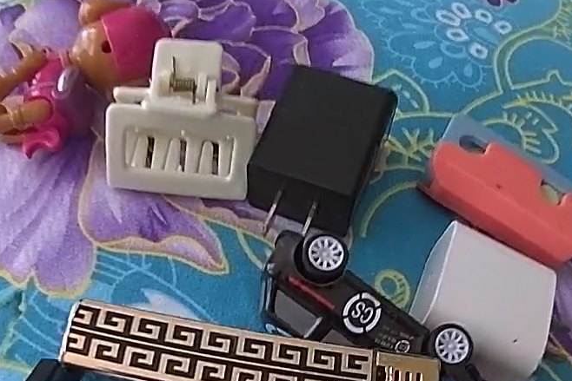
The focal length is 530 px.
[request] If the camera photo were rotated 360 degrees, which side of the black toy car would the cream hair clip appear on: left or right?
[reply] left
[request] If the photo were rotated 90 degrees clockwise, would the white plug adapter at (484, 313) appear above or below the cream hair clip?
[reply] below
[request] If a person described the white plug adapter at (484, 313) as being to the left of the black plug adapter at (319, 144) here, did they make an error?
[reply] yes
